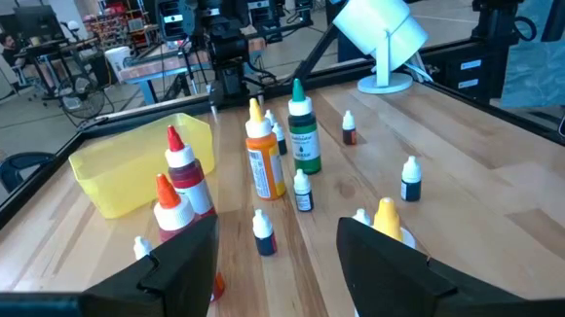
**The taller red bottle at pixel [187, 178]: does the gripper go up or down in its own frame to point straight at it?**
You'd move down.

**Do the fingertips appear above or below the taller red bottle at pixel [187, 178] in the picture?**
In the picture, the fingertips are below the taller red bottle at pixel [187, 178].

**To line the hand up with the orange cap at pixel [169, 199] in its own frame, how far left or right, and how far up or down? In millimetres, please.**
The alignment correction needed for the orange cap at pixel [169, 199] in the tool frame is 73 mm to the left and 38 mm down.

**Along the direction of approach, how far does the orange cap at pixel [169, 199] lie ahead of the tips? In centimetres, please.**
Around 11.6 cm to go.

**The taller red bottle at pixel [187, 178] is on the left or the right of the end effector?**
The answer is left.

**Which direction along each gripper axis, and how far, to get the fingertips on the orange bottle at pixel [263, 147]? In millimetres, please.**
Shift 2 mm to the left, 31 mm down and 242 mm forward.

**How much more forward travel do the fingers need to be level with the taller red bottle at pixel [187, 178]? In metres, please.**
About 0.192 m along the axis.

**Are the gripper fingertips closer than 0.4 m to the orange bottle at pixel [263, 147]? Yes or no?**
Yes.

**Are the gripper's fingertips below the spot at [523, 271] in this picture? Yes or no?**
No.

